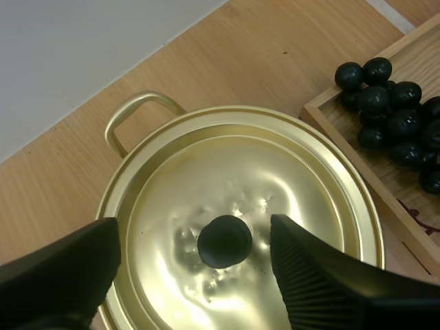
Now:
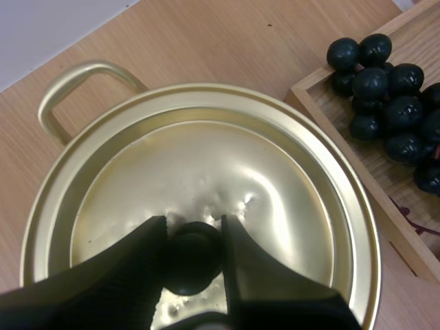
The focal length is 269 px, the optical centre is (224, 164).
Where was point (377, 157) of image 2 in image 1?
[385, 164]
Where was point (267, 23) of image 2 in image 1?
[283, 51]
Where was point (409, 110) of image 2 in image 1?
[408, 121]
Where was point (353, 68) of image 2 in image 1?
[358, 87]
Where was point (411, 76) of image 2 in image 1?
[410, 92]
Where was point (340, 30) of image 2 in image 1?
[348, 54]
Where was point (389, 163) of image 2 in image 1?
[397, 170]
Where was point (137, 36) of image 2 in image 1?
[172, 68]
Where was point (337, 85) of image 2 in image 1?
[345, 102]
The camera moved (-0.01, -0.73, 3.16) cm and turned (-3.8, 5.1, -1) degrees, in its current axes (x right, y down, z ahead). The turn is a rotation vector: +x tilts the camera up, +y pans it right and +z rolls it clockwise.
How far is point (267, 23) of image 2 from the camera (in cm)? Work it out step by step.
Match in image 1: (283, 51)
Lens distortion: small
With the camera's turn undone = (283, 51) rotated by (3.8, -5.1, 1) degrees = (262, 32)
Shift in y = 32 - 23 = 9 px, too small to triangulate
Depth ≈ 22.5 cm
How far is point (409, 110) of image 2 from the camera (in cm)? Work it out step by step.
Match in image 1: (408, 121)
Lens distortion: small
With the camera's turn undone = (408, 121) rotated by (3.8, -5.1, 1) degrees = (378, 108)
Shift in x = 378 - 409 = -31 px
Pixels from centre = 378 - 224 = 154 px
Depth = (focal length · move right - pixels from centre · move ahead) / shift = (269 · (-0.01) - 154 · 3.16) / (-31) = (-2.69 - 486.64) / (-31) = -489.33 / (-31) = 15.8 cm
